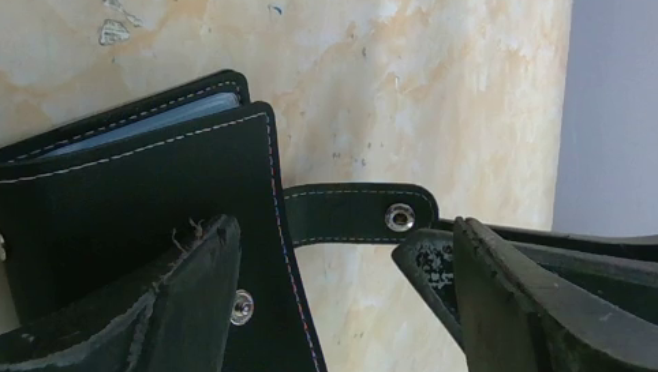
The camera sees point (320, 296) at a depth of 9 inches.
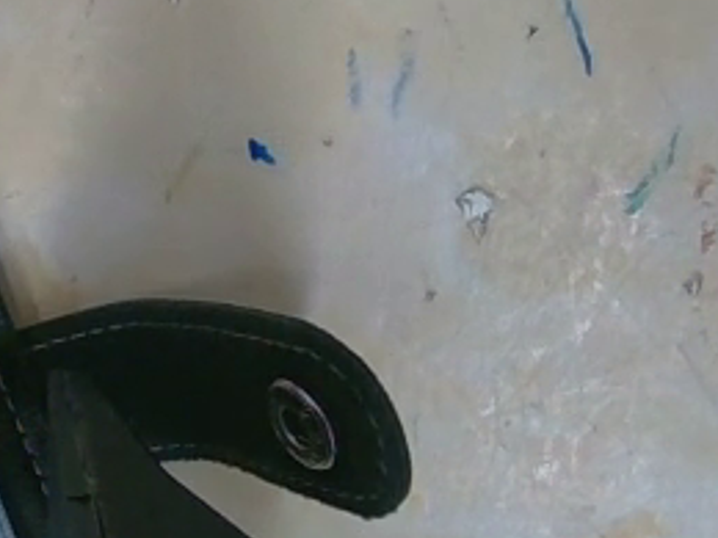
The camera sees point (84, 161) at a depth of 6 inches.
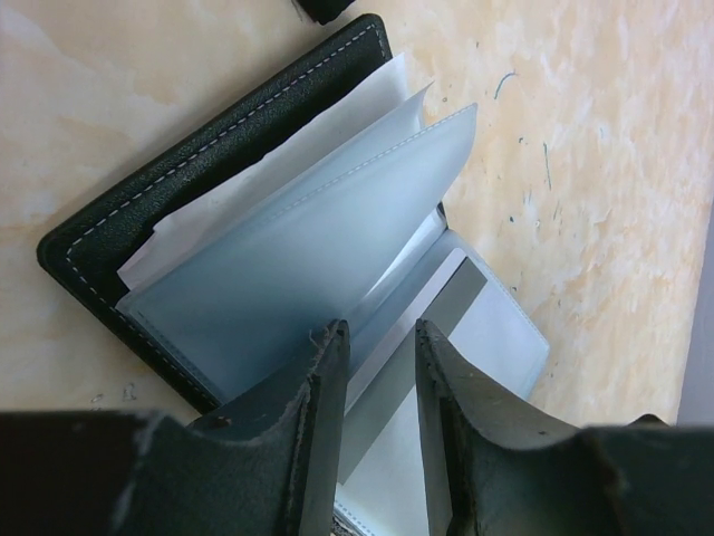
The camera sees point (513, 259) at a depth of 9 inches.
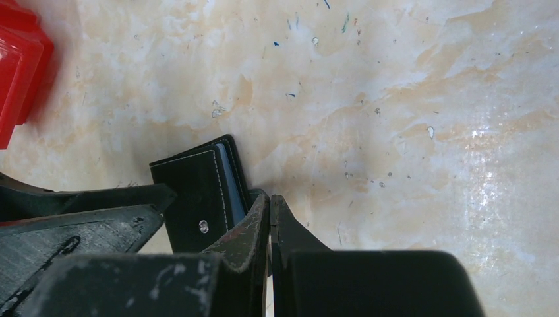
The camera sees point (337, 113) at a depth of 7 inches.
